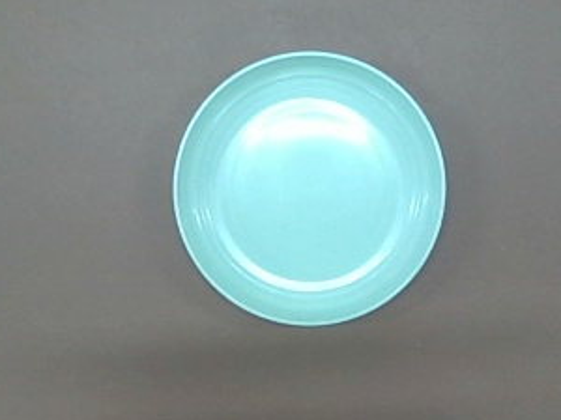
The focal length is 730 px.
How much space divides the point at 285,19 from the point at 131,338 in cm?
26.8

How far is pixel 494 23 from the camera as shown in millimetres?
547

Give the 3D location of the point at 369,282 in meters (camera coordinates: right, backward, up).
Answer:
(0.066, -0.541, -0.055)

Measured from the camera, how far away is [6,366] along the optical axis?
563 millimetres

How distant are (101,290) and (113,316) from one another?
2.2 cm

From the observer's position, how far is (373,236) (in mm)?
547

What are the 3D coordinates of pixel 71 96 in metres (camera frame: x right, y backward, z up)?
(-0.156, -0.555, 0.084)

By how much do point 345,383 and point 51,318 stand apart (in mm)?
236

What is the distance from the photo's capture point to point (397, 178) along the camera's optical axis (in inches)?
21.43

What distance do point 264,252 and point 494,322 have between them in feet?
0.610

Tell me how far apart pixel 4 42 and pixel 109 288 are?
0.654ft

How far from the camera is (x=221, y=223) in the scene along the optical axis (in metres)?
0.545

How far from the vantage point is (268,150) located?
0.547 metres

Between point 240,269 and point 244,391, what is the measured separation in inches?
3.89

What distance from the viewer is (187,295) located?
558mm

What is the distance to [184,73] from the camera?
553 millimetres

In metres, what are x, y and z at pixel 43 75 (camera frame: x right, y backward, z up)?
(-0.177, -0.555, 0.099)

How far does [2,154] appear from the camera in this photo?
557 mm
